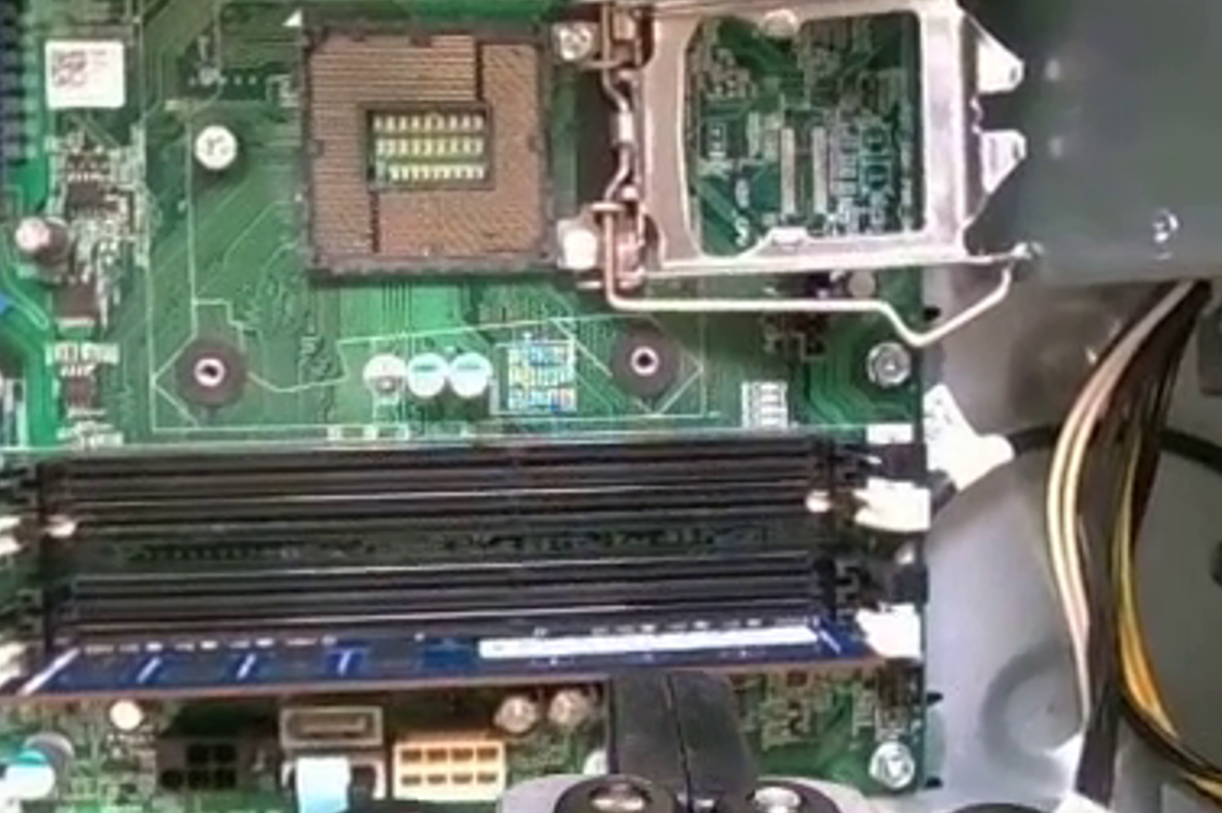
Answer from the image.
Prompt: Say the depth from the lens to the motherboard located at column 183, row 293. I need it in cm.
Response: 21.9 cm, roughly.

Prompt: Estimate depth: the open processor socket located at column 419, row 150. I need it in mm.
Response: About 219 mm.

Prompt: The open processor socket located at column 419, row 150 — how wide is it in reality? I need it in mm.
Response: Close to 40 mm.

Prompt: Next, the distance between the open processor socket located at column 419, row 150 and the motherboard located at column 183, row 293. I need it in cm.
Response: About 4.7 cm apart.

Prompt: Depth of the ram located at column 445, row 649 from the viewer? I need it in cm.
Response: 21.0 cm, roughly.

